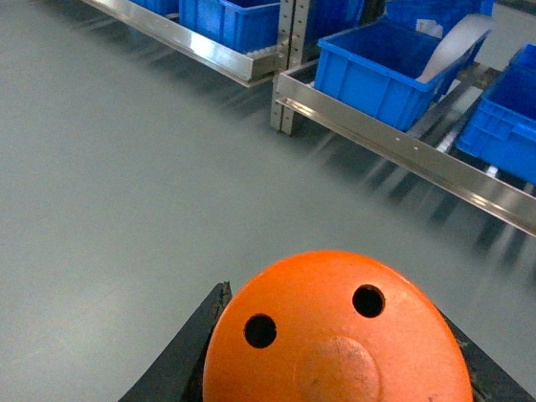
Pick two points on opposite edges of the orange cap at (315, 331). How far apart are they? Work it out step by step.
Actual span ≈ 4.3 cm
Endpoints: (213, 331), (450, 331)
Span in pixels = 450 − 213 = 237 px
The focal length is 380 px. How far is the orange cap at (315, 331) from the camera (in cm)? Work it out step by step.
Distance = focal length × actual span ÷ span in pixels = 380 × 4.3 ÷ 237 = 6.9 cm
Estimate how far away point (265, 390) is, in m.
0.064
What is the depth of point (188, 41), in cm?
147.4
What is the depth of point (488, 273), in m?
1.249
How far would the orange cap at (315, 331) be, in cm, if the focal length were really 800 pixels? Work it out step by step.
Distance = focal length × actual span ÷ span in pixels = 800 × 4.3 ÷ 237 = 14.5 cm
